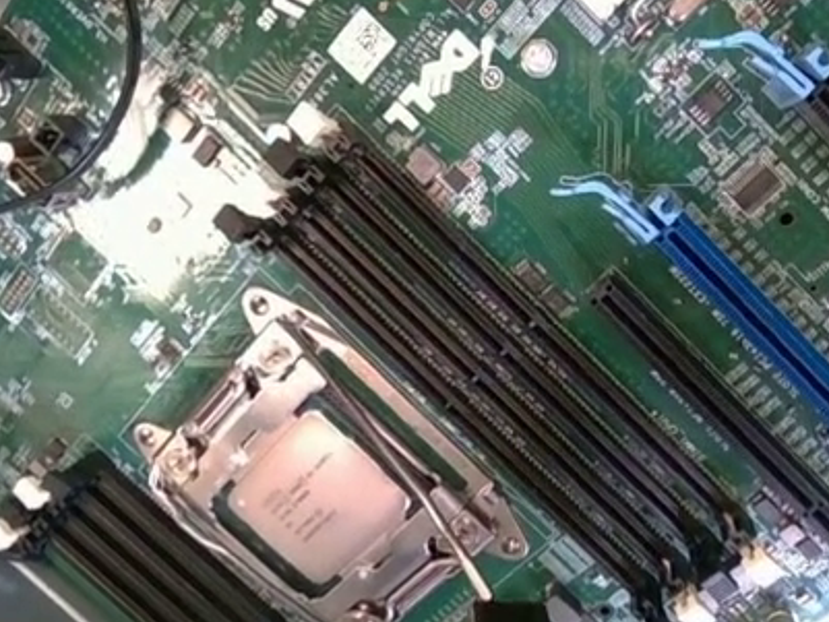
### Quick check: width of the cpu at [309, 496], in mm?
41 mm.

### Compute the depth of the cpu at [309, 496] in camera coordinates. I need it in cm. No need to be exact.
22 cm.

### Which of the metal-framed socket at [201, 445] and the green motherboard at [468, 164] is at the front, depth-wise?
The green motherboard.

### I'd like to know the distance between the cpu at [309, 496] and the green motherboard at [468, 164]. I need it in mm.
98 mm.

